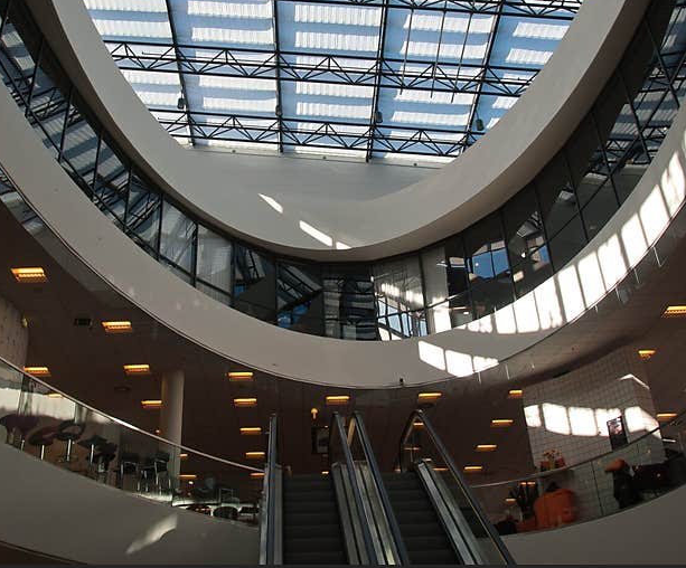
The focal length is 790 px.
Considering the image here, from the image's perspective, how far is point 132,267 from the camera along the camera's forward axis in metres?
14.6

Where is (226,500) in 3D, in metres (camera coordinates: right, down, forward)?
(-1.77, 3.27, 12.10)

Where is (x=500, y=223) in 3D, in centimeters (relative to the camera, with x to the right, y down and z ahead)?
(389, -152, 1966)

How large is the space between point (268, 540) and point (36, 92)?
29.1 ft

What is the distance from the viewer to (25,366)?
15760mm

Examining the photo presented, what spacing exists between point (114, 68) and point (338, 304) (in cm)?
841

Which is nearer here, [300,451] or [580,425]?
[580,425]

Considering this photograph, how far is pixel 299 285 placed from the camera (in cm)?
2129

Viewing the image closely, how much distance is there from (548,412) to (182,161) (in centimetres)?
1044

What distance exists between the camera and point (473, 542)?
842cm

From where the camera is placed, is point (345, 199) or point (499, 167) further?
point (345, 199)

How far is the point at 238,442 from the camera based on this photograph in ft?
70.4

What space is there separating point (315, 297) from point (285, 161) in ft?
28.6

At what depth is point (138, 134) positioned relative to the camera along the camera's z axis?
17.2 metres

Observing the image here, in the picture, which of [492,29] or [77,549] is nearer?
[77,549]

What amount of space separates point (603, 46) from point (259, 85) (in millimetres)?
13696

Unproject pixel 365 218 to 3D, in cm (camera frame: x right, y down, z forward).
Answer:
(63, -186, 2233)

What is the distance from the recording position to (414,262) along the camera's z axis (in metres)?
21.8

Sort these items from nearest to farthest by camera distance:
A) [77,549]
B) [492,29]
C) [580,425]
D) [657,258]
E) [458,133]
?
[77,549], [657,258], [580,425], [492,29], [458,133]

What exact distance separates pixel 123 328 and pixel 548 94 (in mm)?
10043

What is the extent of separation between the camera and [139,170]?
17.4 meters

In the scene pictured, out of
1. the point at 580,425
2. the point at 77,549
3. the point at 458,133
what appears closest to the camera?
the point at 77,549

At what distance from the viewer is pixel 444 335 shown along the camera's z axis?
1857cm
